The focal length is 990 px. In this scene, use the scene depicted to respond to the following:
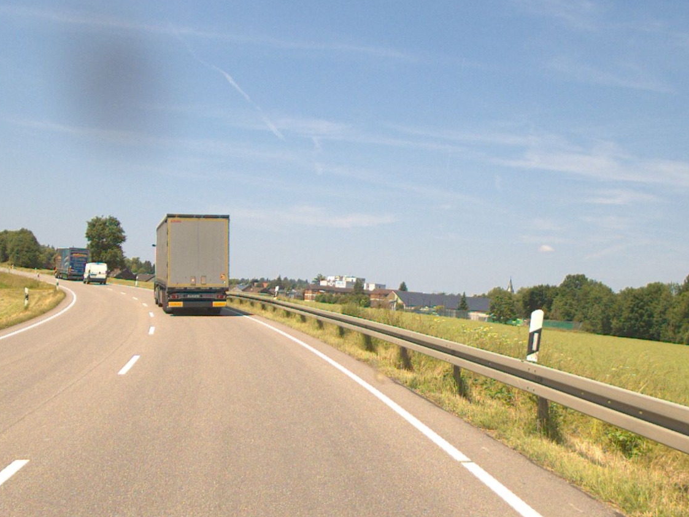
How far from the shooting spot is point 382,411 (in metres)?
11.9

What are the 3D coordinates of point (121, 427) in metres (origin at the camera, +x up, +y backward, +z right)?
(-1.70, -10.35, -2.36)

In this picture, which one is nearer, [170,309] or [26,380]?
[26,380]

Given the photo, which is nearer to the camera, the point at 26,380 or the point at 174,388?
the point at 174,388

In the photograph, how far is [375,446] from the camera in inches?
371

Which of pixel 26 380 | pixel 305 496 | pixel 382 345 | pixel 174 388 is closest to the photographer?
pixel 305 496

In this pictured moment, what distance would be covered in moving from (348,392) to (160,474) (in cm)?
624

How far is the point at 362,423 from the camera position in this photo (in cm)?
1080

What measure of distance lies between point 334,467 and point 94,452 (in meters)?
2.24

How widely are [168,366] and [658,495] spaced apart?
39.0 ft

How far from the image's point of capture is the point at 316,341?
25063 mm

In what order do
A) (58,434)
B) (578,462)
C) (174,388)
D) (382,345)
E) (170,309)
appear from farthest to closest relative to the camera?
(170,309) → (382,345) → (174,388) → (58,434) → (578,462)

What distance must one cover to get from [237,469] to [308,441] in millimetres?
1618

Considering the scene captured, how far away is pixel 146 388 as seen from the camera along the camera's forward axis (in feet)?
46.7

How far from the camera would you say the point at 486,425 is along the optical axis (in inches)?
426

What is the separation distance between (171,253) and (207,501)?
32.9 m

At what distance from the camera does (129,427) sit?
407 inches

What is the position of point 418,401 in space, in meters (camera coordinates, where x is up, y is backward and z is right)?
(-1.77, -12.89, 0.95)

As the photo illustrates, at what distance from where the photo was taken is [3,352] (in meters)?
21.0

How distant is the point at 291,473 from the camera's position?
8.04 metres

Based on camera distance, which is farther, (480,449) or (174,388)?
(174,388)

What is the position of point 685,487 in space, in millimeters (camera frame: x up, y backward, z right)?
(-1564, -7197, 2443)

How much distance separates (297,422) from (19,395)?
4533 millimetres
